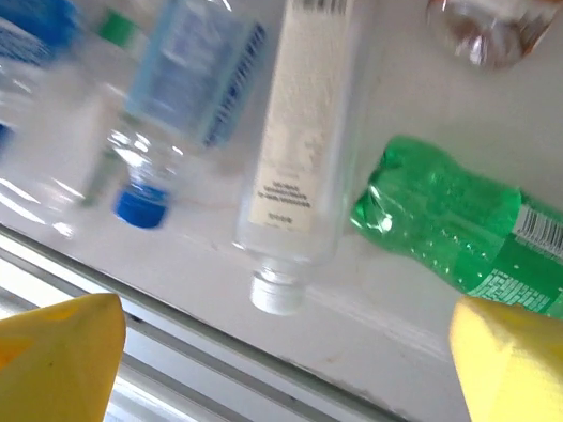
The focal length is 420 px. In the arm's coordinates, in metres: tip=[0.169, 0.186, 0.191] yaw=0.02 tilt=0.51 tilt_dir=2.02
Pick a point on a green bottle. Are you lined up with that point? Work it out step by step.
Green bottle: at (477, 230)
Going straight down, the gripper lands at: (343, 226)
Offset right in the image ≈ 0.064 m
Offset up in the image ≈ 0.003 m
Image right, in the arm's axes = (cos(yaw), sin(yaw)) = (cos(0.02), sin(0.02)) = (1.000, 0.020)
Image up, in the arm's axes = (-sin(yaw), cos(yaw)) = (-0.020, 1.000)
Move = offset right × image right + offset up × image up = 0.064 × (1.000, 0.020) + 0.003 × (-0.020, 1.000) = (0.064, 0.004) m
Target = tip + move = (0.169, 0.186) + (0.064, 0.004) = (0.233, 0.190) m
Distance to move = √(0.064² + 0.004²) = 0.064 m
Lined up (within 0.02 m)? 0.064 ≥ 0.02, so no
